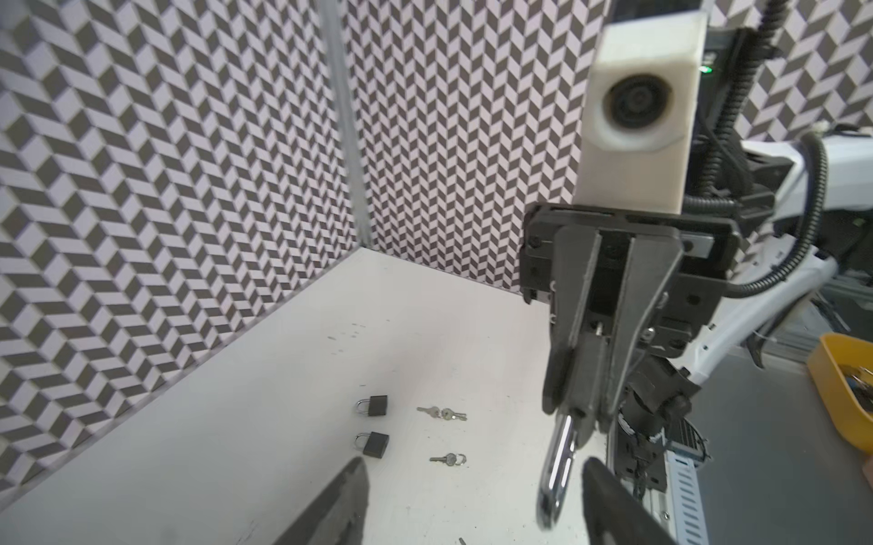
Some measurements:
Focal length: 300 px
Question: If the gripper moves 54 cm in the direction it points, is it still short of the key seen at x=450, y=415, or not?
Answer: no

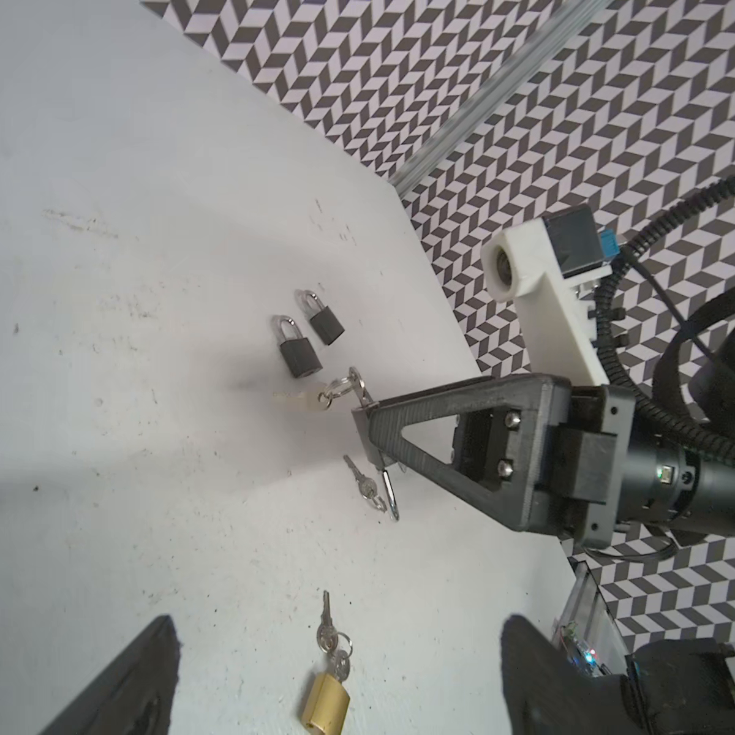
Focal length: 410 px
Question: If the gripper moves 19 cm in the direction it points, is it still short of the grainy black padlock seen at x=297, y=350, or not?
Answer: yes

